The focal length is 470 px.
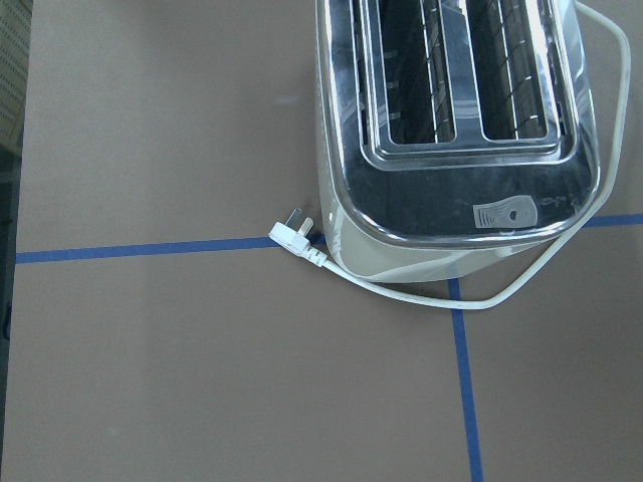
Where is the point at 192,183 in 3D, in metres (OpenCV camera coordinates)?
(-0.124, -0.057, 0.448)

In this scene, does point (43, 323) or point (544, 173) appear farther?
point (43, 323)

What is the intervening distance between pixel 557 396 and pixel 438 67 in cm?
30.5

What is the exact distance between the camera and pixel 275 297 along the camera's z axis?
42.6 centimetres

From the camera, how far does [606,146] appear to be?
458mm

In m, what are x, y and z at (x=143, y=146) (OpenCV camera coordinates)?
(-0.174, -0.095, 0.456)

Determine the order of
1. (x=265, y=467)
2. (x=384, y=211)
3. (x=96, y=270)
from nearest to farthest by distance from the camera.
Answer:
(x=384, y=211) < (x=265, y=467) < (x=96, y=270)

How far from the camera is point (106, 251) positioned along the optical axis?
0.433m

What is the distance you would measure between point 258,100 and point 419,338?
0.278 metres

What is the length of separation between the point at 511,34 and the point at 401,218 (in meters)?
0.151

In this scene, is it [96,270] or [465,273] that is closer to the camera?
[465,273]

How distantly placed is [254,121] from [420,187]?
0.840 feet

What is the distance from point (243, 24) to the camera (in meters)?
0.484

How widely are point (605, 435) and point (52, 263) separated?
1.699ft

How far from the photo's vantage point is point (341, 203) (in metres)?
0.262

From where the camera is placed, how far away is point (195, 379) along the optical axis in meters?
0.411

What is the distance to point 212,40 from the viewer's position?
480 millimetres

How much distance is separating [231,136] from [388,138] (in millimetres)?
239

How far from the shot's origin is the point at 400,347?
418 mm

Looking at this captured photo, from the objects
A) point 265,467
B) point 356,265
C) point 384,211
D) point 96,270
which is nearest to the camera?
point 384,211

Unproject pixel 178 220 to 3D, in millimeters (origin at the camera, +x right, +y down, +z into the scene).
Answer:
(-135, -21, 441)

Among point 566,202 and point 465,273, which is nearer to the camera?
point 566,202

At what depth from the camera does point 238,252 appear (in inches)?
17.11
